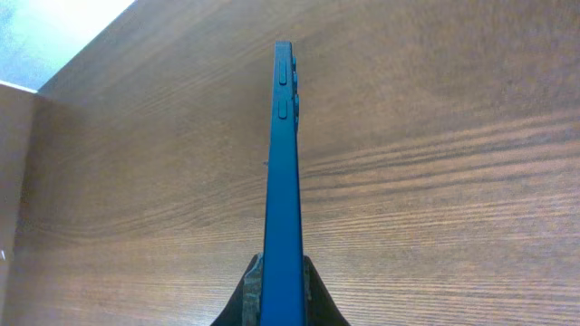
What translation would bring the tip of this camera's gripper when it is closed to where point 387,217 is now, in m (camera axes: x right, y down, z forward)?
(0.075, 0.007, 0.124)

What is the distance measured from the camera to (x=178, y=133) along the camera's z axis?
1.275 ft

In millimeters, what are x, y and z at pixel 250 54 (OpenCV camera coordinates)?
(-42, -124, 339)

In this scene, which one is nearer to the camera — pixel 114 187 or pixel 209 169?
pixel 209 169

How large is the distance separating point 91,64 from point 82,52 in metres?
0.08

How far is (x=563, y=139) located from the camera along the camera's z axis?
6.74 inches

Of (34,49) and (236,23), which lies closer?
(236,23)

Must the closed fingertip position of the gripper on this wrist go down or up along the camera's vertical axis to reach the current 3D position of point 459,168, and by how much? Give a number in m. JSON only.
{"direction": "up", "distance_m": 0.030}

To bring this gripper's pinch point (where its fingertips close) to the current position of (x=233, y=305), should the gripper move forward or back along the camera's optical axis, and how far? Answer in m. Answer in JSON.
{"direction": "back", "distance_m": 0.034}

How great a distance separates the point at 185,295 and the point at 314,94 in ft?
0.84

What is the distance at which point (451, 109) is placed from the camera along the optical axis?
0.682 ft

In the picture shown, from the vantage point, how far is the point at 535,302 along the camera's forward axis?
0.541 feet

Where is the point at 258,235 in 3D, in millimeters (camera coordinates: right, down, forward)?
(-27, 71, 282)

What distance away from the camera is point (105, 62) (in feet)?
1.88

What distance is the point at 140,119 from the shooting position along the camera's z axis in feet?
1.49

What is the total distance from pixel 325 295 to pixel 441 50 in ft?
0.72

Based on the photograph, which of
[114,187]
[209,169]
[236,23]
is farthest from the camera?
[114,187]

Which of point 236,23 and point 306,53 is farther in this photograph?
point 236,23

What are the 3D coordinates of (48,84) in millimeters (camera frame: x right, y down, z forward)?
(-619, -200, 754)

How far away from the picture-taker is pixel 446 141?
0.21m

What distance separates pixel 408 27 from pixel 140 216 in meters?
0.39

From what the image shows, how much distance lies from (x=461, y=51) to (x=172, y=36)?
399 mm

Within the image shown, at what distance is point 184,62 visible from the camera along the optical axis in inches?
16.36

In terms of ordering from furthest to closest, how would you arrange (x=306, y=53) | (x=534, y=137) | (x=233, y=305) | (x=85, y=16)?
(x=85, y=16) → (x=306, y=53) → (x=534, y=137) → (x=233, y=305)

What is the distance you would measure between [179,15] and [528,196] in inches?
18.86

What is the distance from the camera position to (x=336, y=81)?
10.51 inches

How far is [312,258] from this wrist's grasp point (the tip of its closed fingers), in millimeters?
160
